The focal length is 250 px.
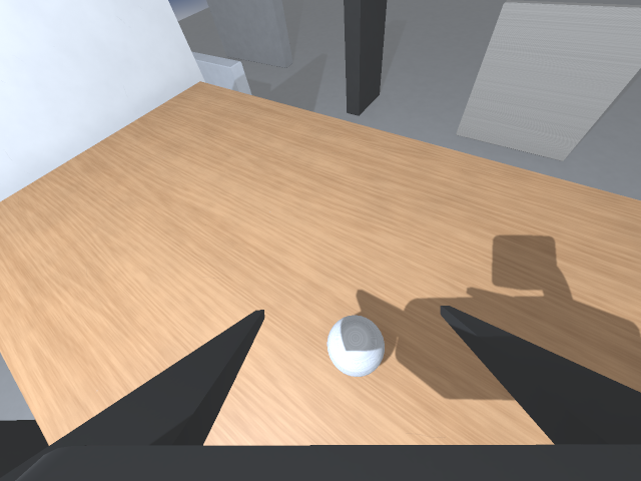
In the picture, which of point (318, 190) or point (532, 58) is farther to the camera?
point (532, 58)

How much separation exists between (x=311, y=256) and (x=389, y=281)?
0.089 metres

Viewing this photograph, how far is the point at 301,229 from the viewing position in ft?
1.026

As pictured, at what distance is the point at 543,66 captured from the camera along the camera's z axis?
44.09 inches

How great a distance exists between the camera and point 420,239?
0.286 m

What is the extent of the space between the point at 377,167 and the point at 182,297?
298 millimetres

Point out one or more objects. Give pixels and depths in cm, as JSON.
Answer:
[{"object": "ball", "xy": [356, 346], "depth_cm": 18.7}]

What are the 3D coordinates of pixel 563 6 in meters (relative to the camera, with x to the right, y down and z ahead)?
(0.937, -0.902, 0.970)

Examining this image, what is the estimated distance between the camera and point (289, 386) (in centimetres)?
21.9

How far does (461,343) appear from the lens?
0.222m

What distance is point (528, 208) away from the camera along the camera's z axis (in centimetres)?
29.3

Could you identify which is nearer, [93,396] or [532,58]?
[93,396]

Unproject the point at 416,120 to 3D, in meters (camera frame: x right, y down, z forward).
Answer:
(0.641, -0.802, 1.685)

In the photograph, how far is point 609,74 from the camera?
1028 millimetres

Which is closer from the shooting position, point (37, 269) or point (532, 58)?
point (37, 269)

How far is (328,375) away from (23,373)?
30.6cm

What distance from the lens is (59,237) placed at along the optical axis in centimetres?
35.3

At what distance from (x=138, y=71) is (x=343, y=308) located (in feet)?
1.970
